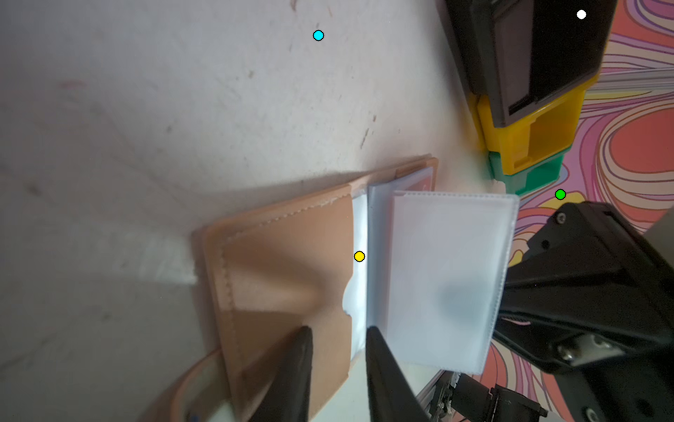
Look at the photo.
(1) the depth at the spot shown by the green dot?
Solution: 66.7 centimetres
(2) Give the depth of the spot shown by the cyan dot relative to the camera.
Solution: 7.7 centimetres
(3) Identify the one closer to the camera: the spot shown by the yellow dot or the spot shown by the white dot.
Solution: the spot shown by the yellow dot
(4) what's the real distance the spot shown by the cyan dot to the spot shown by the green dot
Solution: 86.8 centimetres
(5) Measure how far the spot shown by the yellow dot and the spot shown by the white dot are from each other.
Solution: 24.2 centimetres
